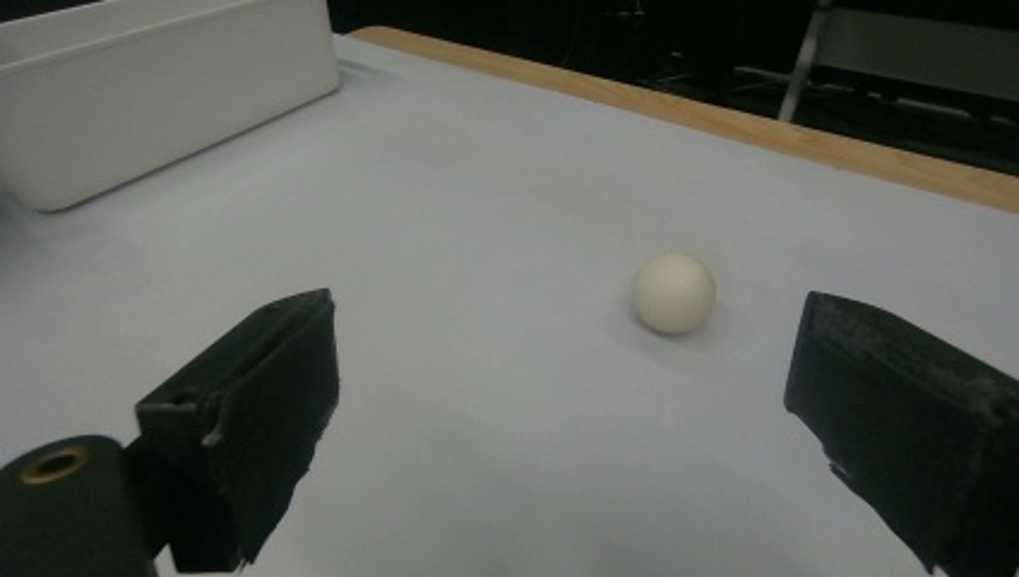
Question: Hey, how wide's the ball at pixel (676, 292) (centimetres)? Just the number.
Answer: 3.9

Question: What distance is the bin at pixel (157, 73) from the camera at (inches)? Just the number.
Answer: 14.3

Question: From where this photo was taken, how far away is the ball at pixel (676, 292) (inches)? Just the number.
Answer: 9.6

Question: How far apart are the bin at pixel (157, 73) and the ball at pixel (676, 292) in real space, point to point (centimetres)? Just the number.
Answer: 37.7

